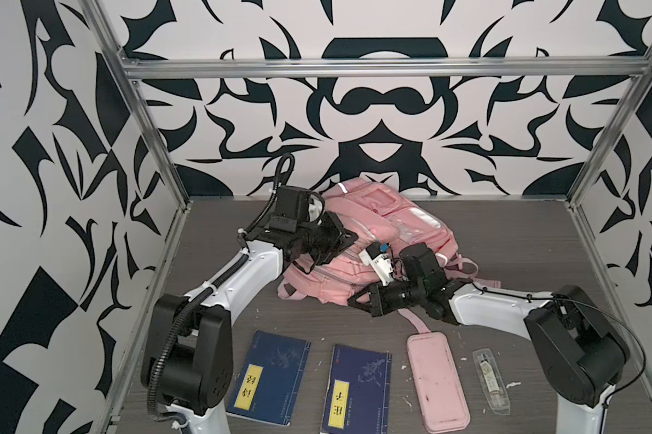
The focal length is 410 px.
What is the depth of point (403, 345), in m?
0.935
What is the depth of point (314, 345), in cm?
94.0
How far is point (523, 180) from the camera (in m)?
1.252
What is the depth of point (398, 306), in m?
0.827
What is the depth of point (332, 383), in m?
0.858
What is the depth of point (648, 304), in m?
0.981
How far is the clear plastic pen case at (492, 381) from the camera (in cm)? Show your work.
Edges: (480, 346), (504, 416)
Physical span: about 15.0 cm
Apparent span = sqrt((504 - 480)^2 + (416 - 346)^2) = 74 px
Distance = focal length * physical span / apparent span = 410 * 15.0 / 74 = 83.1 cm
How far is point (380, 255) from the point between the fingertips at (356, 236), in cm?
8.7
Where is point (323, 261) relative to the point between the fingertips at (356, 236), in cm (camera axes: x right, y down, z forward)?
-6.6, 5.0, -6.4
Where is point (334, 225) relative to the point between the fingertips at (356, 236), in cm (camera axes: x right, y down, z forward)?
-4.3, -2.1, -9.7
